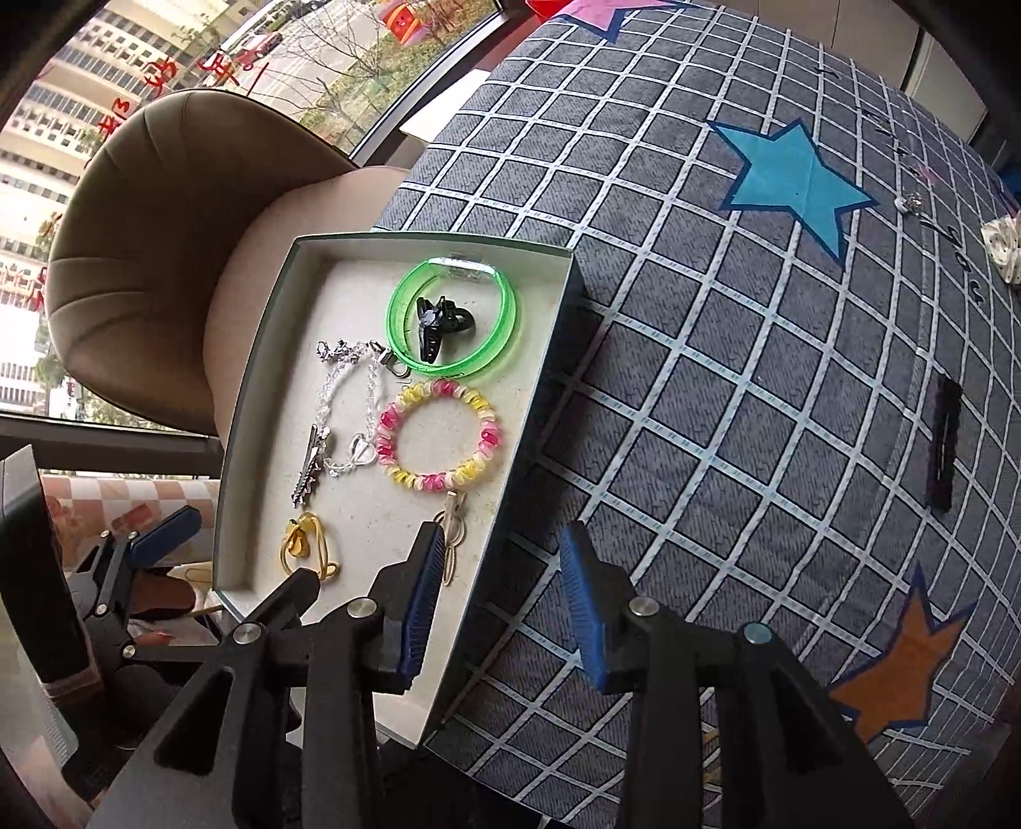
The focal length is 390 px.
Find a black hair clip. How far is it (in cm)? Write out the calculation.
Position in the image: (441, 317)
Edge pixels: (419, 330), (473, 326)
Size in the image = √((473 - 419)² + (330 - 326)²) = 54 px
Actual size ≈ 3.0 cm
Depth = focal length · actual size / size in the image = 390 · 3.0 / 54 = 21.7 cm
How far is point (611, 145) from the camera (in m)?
0.200
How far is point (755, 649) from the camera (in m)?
0.061
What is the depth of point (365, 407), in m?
0.235
